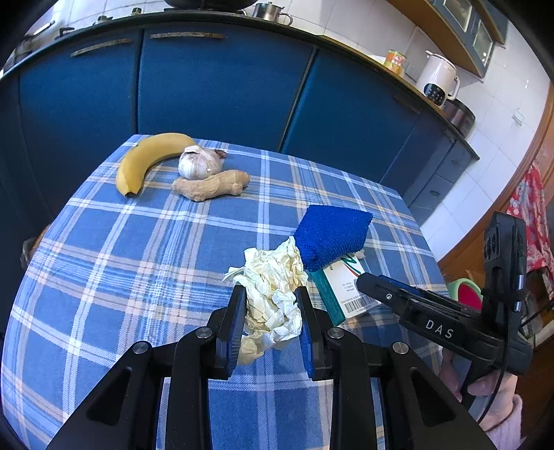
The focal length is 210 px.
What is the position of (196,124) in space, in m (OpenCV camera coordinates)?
(-0.177, -0.262, 0.431)

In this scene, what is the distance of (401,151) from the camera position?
665 millimetres

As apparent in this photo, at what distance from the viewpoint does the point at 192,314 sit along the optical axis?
0.489 ft

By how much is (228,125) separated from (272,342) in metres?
0.494

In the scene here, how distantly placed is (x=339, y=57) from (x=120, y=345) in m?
0.634

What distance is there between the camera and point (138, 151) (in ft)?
0.702

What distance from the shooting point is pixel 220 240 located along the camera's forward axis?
0.203 m

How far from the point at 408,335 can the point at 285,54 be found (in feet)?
1.804

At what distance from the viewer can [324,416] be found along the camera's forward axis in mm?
117

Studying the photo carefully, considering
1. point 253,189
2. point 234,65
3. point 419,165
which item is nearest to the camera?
point 253,189

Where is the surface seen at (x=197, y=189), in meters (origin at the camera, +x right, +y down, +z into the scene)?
(-0.081, -0.051, 0.220)

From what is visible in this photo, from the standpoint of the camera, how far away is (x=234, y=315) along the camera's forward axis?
3.40 inches

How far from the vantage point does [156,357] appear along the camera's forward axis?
2.48 inches

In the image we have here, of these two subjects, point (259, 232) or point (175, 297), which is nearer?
point (175, 297)

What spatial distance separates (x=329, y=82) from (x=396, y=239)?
1.354 ft

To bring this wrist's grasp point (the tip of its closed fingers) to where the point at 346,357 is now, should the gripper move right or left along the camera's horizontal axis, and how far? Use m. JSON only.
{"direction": "right", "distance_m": 0.025}

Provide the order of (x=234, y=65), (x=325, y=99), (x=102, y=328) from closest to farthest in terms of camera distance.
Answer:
(x=102, y=328)
(x=234, y=65)
(x=325, y=99)

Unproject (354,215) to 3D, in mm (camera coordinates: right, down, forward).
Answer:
(80, -20, 197)

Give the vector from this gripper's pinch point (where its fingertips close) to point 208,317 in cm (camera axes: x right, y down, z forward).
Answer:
(-4.9, 2.8, 2.1)

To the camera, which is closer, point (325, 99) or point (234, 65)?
point (234, 65)

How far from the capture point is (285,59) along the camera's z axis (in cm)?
35.5

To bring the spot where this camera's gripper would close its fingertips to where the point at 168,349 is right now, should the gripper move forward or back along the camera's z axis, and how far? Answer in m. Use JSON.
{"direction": "back", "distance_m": 0.062}

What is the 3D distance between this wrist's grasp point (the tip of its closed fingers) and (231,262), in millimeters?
71

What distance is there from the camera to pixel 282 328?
101mm

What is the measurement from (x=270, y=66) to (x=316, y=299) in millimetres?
470

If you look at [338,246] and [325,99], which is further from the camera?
[325,99]

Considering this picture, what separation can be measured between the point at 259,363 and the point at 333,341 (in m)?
0.093
